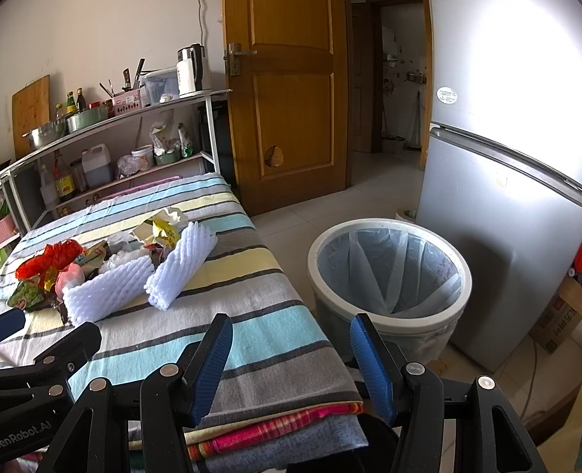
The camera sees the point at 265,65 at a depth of 1.102 metres.
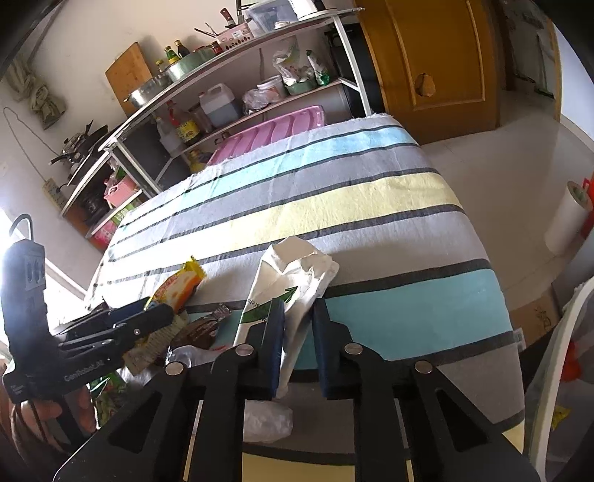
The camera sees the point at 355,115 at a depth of 1.045 metres.
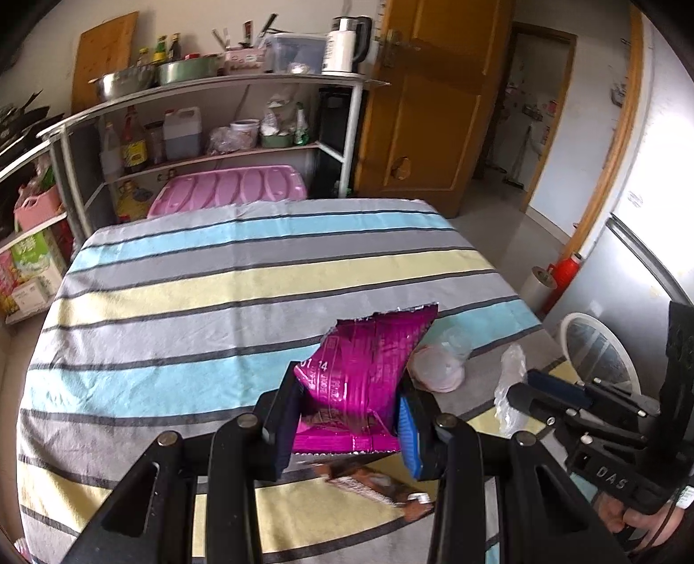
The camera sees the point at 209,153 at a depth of 0.943 metres.
